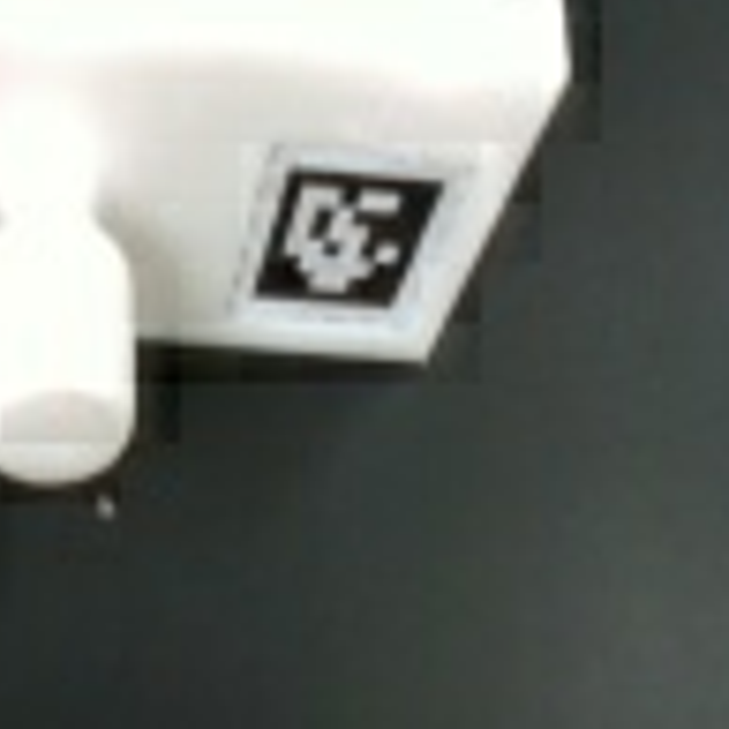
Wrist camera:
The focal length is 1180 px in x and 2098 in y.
<question>What distance is the point at 454,214 from the camera at?
Options: 317 mm | 676 mm | 149 mm | 70 mm</question>
<answer>149 mm</answer>
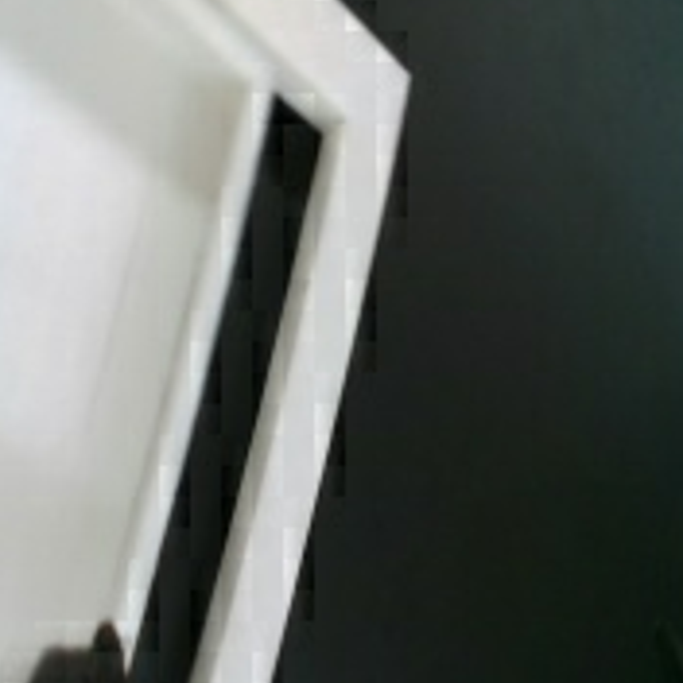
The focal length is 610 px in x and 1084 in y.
<question>What distance is the point at 634,9 from the camera at?
Options: 143 mm | 305 mm | 649 mm | 1384 mm</question>
<answer>305 mm</answer>
